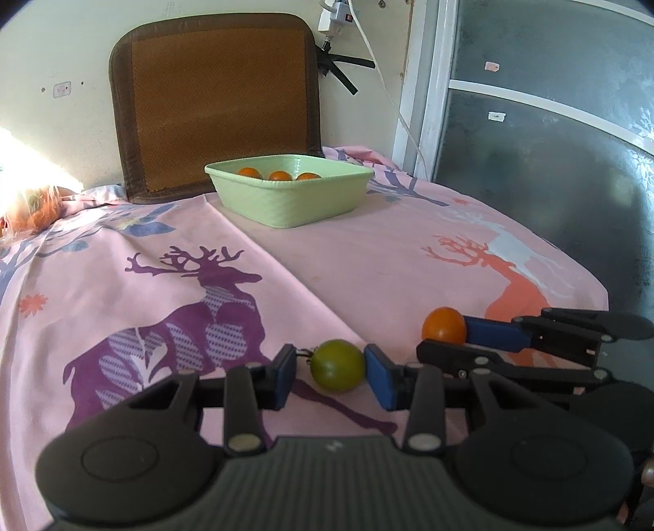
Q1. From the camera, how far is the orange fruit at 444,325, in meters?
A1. 0.172 meters

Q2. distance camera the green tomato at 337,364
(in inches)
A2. 5.3 inches

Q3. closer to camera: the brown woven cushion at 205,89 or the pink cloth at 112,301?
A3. the pink cloth

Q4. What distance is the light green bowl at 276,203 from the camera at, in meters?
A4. 0.283 meters

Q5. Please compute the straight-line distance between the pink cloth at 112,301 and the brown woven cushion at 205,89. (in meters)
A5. 0.405 meters

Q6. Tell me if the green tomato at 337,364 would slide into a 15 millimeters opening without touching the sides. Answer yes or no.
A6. no

